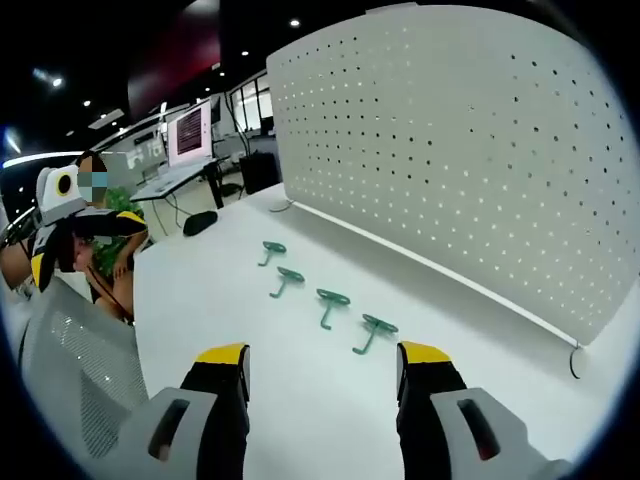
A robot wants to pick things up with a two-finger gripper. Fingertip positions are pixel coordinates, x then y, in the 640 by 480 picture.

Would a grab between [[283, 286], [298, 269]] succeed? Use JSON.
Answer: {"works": true}

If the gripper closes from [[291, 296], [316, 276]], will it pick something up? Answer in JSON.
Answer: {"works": false, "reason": "slips"}

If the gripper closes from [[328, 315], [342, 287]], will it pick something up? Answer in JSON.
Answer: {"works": true}

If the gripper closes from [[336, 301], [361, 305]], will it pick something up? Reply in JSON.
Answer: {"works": false, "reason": "finger_hits_object"}

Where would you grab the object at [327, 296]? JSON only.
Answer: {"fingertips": [[325, 284], [338, 317]]}

